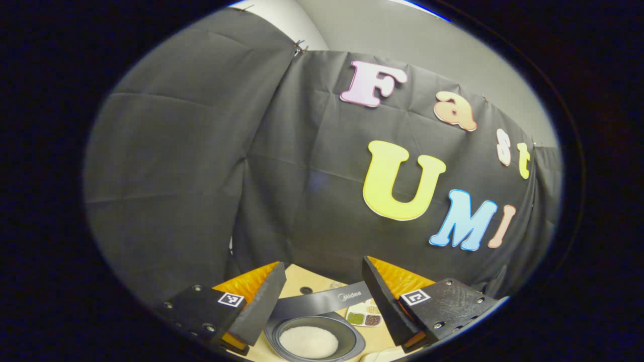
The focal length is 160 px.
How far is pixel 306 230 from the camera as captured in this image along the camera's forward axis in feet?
2.431

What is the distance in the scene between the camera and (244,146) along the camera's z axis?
673 mm

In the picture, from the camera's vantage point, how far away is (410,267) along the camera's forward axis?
0.607 metres

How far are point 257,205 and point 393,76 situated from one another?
1.009 metres

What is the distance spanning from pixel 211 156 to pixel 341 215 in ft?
2.064

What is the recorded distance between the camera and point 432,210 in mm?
571

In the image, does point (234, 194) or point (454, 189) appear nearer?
point (454, 189)

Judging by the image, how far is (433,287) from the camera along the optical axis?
0.060 m

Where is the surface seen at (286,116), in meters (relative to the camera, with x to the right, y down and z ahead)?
(-0.174, -0.384, 0.700)

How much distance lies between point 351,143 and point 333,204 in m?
0.308

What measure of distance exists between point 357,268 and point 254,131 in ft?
2.995

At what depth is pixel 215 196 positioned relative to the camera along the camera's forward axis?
1.941 ft

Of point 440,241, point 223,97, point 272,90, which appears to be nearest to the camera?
point 223,97

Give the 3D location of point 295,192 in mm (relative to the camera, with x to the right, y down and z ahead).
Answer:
(-125, 34, 724)

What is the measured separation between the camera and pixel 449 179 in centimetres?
53.9

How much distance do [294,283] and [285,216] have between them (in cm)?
37.4

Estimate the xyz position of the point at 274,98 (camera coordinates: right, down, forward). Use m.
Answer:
(-0.251, -0.520, 0.702)

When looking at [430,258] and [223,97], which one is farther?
[430,258]

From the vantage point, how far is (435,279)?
0.563 m

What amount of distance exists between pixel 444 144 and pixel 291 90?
31.15 inches

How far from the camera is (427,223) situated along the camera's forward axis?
1.903ft

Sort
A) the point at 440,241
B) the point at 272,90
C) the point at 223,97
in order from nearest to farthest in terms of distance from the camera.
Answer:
the point at 223,97, the point at 440,241, the point at 272,90

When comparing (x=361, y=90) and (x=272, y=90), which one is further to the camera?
(x=272, y=90)
